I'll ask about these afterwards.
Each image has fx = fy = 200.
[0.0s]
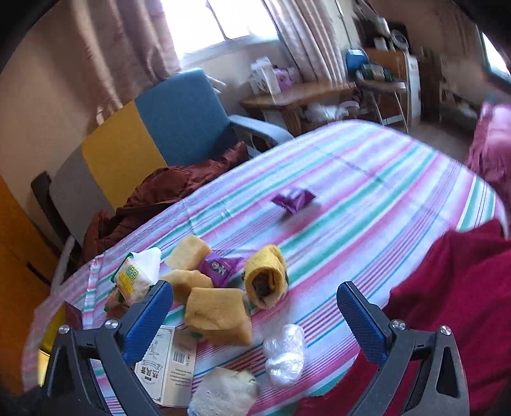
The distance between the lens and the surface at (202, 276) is 0.223m.
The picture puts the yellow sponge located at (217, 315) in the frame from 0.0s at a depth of 0.159m.
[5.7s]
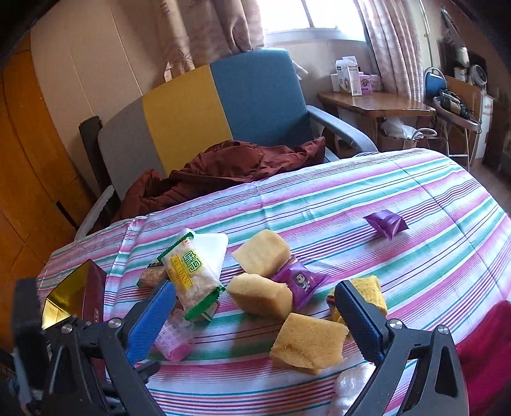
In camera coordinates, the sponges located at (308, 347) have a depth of 0.121m.
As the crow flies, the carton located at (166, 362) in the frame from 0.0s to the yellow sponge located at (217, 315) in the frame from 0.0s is 0.097m.
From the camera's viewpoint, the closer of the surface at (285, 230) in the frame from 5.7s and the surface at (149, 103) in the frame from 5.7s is the surface at (285, 230) in the frame from 5.7s.
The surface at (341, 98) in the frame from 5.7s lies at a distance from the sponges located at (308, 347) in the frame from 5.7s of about 1.091m.
